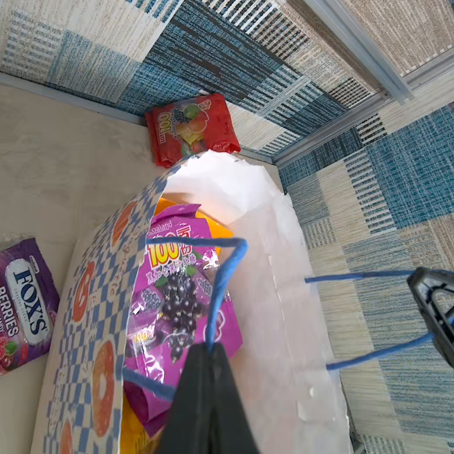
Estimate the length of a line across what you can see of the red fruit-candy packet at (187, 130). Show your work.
True size ≈ 16.9 cm
Opposite edges: (150, 139), (231, 121)
Size in pixels = √((231 − 150)² + (139 − 121)²) = 83 px
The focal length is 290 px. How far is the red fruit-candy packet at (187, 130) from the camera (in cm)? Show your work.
Depth = focal length × true size / size in pixels = 290 × 16.9 / 83 = 59.0 cm
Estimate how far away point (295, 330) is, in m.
0.33
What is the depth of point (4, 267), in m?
0.35
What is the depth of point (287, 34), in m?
0.54
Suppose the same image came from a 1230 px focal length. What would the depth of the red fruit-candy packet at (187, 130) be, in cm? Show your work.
Depth = focal length × true size / size in pixels = 1230 × 16.9 / 83 = 250.4 cm
